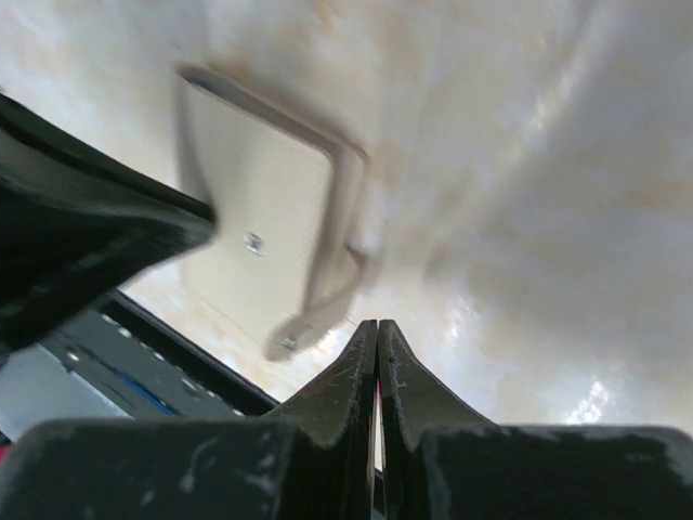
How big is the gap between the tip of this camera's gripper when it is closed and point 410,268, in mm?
30

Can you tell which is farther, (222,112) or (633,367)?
(222,112)

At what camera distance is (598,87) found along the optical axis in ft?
0.35

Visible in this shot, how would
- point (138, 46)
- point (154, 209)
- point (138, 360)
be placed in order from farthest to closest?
point (138, 360), point (138, 46), point (154, 209)

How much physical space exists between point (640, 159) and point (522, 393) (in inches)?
3.68

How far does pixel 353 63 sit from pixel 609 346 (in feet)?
0.39

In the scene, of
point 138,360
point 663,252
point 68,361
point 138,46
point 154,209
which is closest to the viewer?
point 663,252

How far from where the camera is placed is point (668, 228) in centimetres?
11.2

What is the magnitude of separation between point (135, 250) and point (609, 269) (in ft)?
0.51

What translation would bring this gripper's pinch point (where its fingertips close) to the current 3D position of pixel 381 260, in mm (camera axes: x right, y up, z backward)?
(3, 21, -26)

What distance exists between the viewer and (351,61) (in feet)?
0.47

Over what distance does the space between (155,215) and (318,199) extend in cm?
5.5

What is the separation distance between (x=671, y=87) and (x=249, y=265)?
153 millimetres

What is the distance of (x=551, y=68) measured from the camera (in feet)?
0.37

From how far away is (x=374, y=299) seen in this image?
0.19 meters

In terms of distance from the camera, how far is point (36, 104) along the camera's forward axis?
0.26 metres

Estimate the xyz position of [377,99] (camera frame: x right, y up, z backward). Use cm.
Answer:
(1.0, 4.9, -14.4)

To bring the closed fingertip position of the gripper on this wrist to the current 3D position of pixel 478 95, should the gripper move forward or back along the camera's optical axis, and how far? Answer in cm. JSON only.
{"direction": "back", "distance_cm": 2.3}

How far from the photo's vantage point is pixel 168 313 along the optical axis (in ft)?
0.97

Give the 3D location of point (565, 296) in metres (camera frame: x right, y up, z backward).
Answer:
(0.067, -0.011, -0.138)

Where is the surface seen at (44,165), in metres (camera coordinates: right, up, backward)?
(-0.076, 0.024, -0.126)

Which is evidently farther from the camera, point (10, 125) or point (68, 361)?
point (68, 361)

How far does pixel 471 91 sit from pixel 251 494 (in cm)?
12.0

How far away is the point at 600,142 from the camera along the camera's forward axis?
0.369 ft

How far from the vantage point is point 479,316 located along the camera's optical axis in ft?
0.53

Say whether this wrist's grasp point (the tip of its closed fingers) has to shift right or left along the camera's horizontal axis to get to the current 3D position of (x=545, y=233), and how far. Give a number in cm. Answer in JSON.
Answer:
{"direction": "right", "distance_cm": 4.8}

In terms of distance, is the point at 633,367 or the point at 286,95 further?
the point at 286,95
